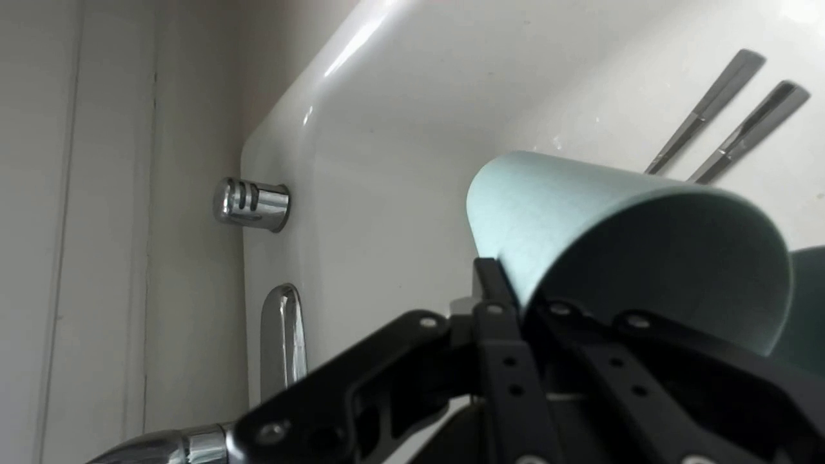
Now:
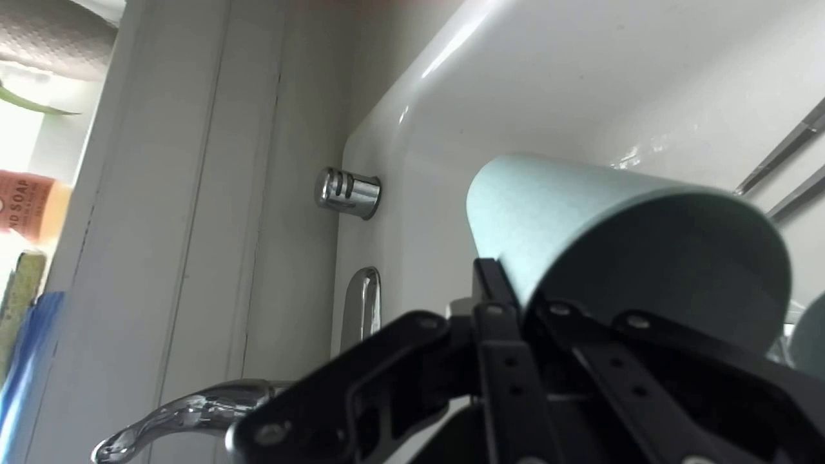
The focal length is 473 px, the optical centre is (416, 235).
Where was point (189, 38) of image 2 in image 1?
[34, 33]
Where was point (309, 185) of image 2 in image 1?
[206, 200]
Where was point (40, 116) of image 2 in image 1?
out of view
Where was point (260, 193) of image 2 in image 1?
[146, 212]
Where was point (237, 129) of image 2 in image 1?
[109, 139]
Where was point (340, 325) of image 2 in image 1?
[258, 350]
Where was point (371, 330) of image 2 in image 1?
[295, 352]
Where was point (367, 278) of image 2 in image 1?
[284, 297]
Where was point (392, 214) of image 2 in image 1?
[305, 224]
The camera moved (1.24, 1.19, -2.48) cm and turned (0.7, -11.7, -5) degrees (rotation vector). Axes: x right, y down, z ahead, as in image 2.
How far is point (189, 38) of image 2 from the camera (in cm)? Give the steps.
Same point in image 1: (34, 33)
Lens distortion: small
Without the rotation = (34, 33) rotated by (-0.7, 11.7, 5) degrees = (189, 39)
Disparity in y = 39 − 38 = 1 px, too small to triangulate
Depth ≈ 56.2 cm
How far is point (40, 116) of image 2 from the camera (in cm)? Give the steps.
Same point in image 1: out of view, so can't triangulate
Depth ≈ 58.6 cm
